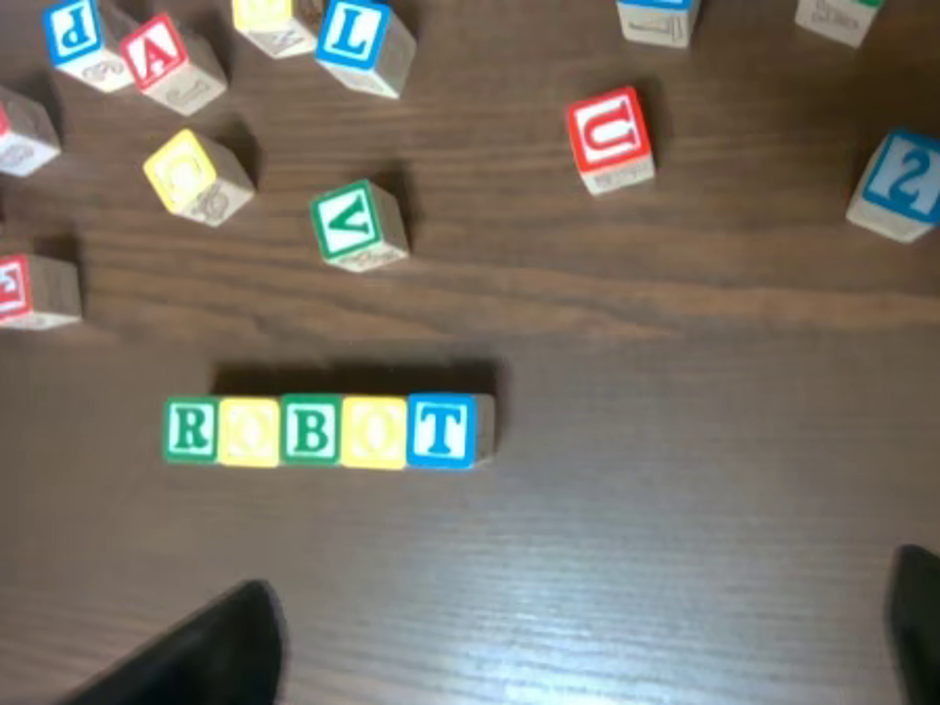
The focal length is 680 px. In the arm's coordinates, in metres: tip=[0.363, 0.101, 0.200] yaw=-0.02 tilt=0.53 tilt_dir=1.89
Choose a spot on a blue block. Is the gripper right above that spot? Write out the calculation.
Blue block: pixel (440, 417)
Where the gripper would land: (654, 488)
Offset right in the image ≈ -0.087 m
Offset up in the image ≈ 0.030 m
Image right, in the arm's axes = (cos(yaw), sin(yaw)) = (cos(-0.02), sin(-0.02)) = (1.000, -0.020)
Image up, in the arm's axes = (-sin(yaw), cos(yaw)) = (0.020, 1.000)
Move = offset right × image right + offset up × image up = -0.087 × (1.000, -0.020) + 0.030 × (0.020, 1.000) = (-0.086, 0.032) m
New position = tip + move = (0.363, 0.101) + (-0.086, 0.032) = (0.277, 0.133) m
Length of the move = √((-0.086)² + 0.032²) = 0.092 m
Lined up (within 0.02 m)? 0.092 ≥ 0.02, so no
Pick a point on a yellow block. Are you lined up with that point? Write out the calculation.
Yellow block: pixel (371, 415)
Where the gripper would land: (654, 488)
Offset right in the image ≈ -0.119 m
Offset up in the image ≈ 0.031 m
Image right, in the arm's axes = (cos(yaw), sin(yaw)) = (cos(-0.02), sin(-0.02)) = (1.000, -0.020)
Image up, in the arm's axes = (-sin(yaw), cos(yaw)) = (0.020, 1.000)
Move = offset right × image right + offset up × image up = -0.119 × (1.000, -0.020) + 0.031 × (0.020, 1.000) = (-0.118, 0.033) m
New position = tip + move = (0.363, 0.101) + (-0.118, 0.033) = (0.245, 0.134) m
Length of the move = √((-0.118)² + 0.033²) = 0.123 m
Lined up (within 0.02 m)? 0.123 ≥ 0.02, so no
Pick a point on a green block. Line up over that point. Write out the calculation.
Green block: pixel (189, 411)
Where the gripper would land: (654, 488)
Offset right in the image ≈ -0.209 m
Offset up in the image ≈ 0.032 m
Image right, in the arm's axes = (cos(yaw), sin(yaw)) = (cos(-0.02), sin(-0.02)) = (1.000, -0.020)
Image up, in the arm's axes = (-sin(yaw), cos(yaw)) = (0.020, 1.000)
Move = offset right × image right + offset up × image up = -0.209 × (1.000, -0.020) + 0.032 × (0.020, 1.000) = (-0.208, 0.036) m
New position = tip + move = (0.363, 0.101) + (-0.208, 0.036) = (0.155, 0.137) m
Length of the move = √((-0.208)² + 0.036²) = 0.211 m
Lined up to begin with (within 0.02 m)? 0.211 ≥ 0.02, so no
